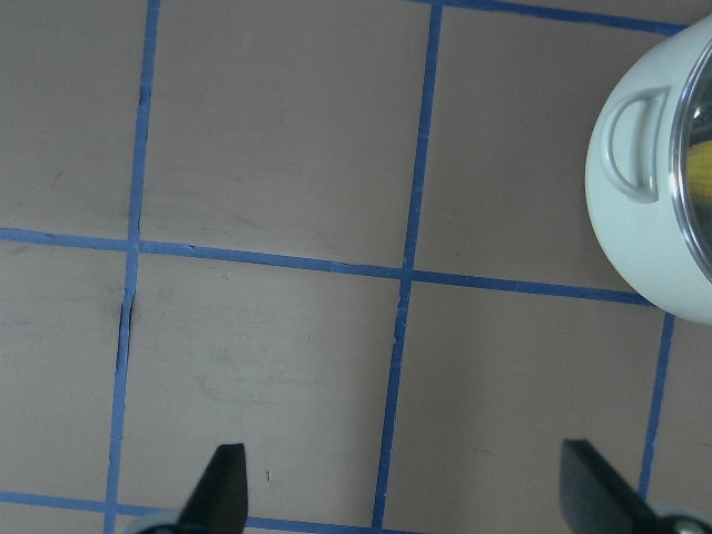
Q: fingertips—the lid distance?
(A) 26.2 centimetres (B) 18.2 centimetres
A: A
